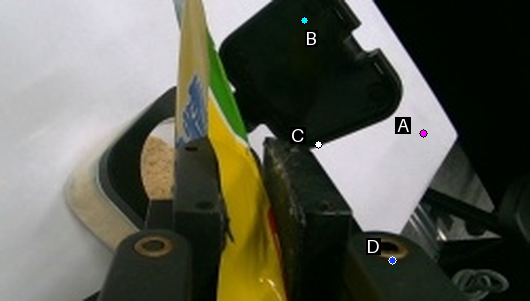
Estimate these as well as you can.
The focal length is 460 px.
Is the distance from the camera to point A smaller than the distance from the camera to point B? No.
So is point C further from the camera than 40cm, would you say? No.
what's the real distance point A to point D ~44.5cm.
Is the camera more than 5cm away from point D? Yes.
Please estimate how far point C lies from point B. ~6.7cm.
